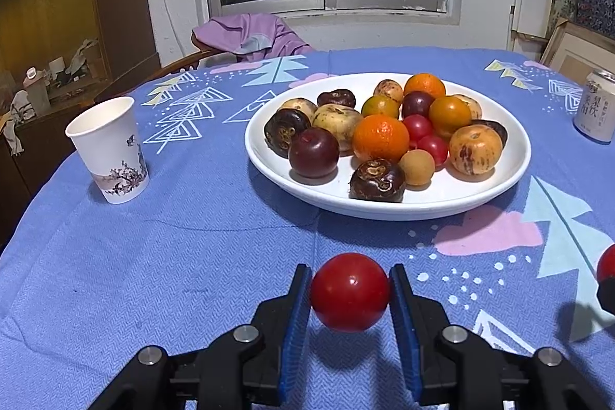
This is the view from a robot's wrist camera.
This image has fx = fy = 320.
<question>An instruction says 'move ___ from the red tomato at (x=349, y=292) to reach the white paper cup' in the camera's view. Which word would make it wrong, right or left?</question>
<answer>right</answer>
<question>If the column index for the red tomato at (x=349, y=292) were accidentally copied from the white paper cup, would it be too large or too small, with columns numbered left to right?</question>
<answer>too small</answer>
